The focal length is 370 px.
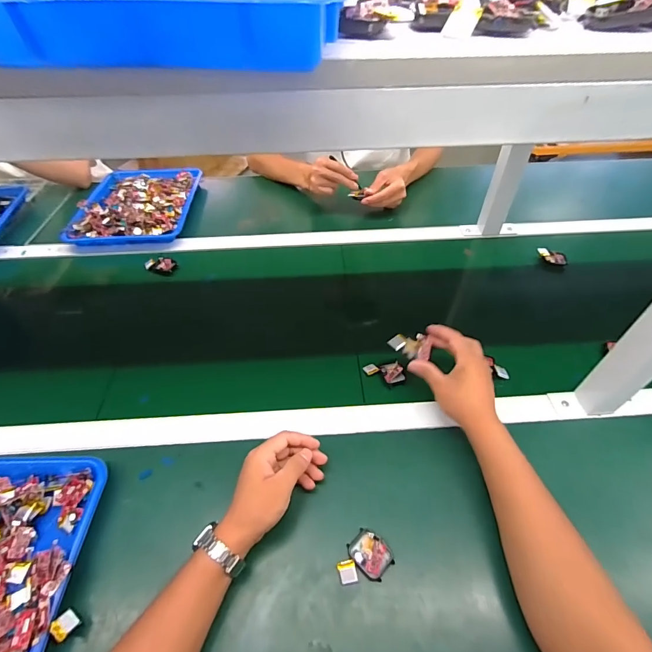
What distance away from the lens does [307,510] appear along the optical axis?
44.1 centimetres

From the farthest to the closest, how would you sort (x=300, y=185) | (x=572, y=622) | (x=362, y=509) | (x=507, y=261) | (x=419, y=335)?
1. (x=300, y=185)
2. (x=507, y=261)
3. (x=419, y=335)
4. (x=362, y=509)
5. (x=572, y=622)

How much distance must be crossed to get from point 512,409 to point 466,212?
0.589 meters

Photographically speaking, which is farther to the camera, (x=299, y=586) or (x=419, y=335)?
(x=419, y=335)

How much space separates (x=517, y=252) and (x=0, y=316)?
180.5 centimetres

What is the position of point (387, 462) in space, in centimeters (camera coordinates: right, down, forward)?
(8.1, 17.7, 48.2)

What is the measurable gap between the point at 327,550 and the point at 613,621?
26.3cm

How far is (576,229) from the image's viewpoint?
28.20 inches

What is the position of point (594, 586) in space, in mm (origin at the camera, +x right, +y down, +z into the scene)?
(239, 231, 325)

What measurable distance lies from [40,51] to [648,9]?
39.7cm

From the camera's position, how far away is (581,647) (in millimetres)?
311

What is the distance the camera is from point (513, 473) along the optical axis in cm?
40.8

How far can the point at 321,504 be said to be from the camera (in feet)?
1.463

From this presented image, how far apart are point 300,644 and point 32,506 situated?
0.338 meters

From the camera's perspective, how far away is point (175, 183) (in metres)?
0.904

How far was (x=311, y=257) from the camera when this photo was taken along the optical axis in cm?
83.0

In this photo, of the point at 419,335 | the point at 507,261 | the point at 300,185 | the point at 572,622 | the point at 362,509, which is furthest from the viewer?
the point at 300,185

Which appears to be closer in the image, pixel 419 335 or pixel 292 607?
pixel 292 607

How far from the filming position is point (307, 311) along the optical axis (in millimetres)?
854

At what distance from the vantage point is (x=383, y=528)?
0.433 m

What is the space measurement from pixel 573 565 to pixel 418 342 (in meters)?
0.290

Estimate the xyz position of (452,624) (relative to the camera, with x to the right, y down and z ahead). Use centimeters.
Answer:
(12.7, 29.8, 36.6)

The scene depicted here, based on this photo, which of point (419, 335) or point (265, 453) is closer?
point (265, 453)
